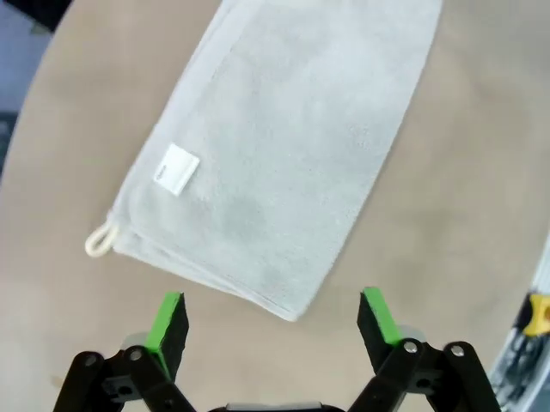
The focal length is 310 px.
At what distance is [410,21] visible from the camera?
234 mm

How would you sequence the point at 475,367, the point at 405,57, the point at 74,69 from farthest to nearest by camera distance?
1. the point at 405,57
2. the point at 74,69
3. the point at 475,367

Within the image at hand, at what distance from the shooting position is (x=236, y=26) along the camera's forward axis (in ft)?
0.704

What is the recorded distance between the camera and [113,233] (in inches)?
8.72

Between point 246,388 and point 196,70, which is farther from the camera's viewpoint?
point 246,388

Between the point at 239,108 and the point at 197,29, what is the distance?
2.95 inches

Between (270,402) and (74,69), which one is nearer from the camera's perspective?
(74,69)

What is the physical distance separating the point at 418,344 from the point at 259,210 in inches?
6.39

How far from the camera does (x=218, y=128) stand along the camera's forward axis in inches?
8.80

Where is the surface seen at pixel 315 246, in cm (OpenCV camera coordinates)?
(3.3, 2.8, 24.6)

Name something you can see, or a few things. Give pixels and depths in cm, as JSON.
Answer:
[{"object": "smooth white label", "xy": [175, 168], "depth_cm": 22.2}]

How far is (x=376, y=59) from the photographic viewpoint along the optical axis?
23.4 centimetres

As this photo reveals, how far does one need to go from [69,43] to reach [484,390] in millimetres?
331

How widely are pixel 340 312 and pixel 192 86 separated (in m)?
0.221

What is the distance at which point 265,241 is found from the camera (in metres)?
0.240

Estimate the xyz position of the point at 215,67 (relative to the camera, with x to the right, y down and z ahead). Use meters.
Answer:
(-0.044, -0.109, 0.217)

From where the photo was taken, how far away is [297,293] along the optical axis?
249 mm

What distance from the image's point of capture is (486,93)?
0.255 meters
